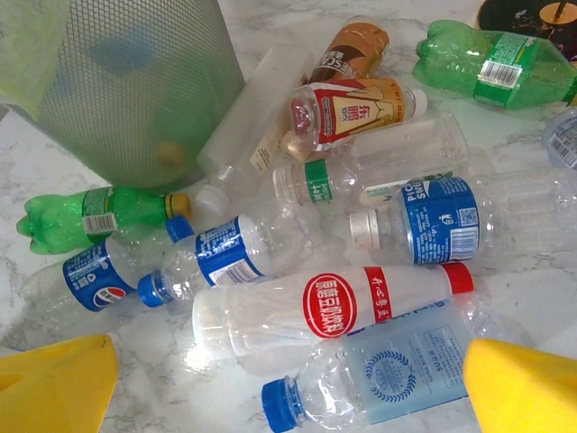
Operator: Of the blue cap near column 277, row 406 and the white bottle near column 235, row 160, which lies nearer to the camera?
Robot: The blue cap.
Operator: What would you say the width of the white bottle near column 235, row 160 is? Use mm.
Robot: 62 millimeters.
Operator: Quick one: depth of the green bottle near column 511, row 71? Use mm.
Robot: 307 millimeters.
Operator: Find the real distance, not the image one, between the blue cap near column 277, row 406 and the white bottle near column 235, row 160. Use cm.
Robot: 21.3 centimeters.
